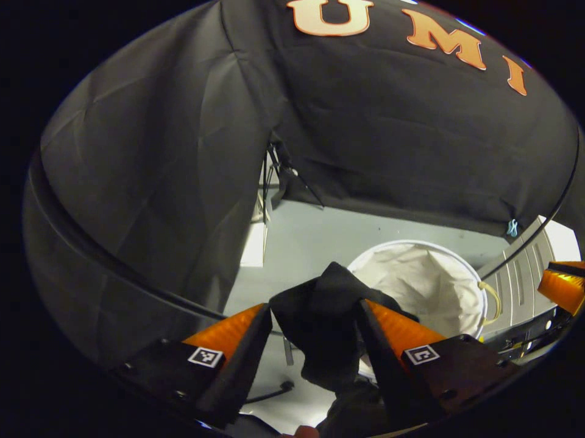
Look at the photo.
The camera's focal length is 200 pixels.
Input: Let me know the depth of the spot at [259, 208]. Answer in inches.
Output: 41.7 inches or so.
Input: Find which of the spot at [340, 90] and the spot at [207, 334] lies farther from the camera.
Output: The spot at [340, 90] is deeper.
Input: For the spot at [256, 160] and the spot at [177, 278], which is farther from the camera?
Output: The spot at [256, 160] lies farther out.
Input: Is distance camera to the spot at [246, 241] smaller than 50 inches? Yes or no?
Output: Yes.
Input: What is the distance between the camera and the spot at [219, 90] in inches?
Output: Depth: 21.5 inches.
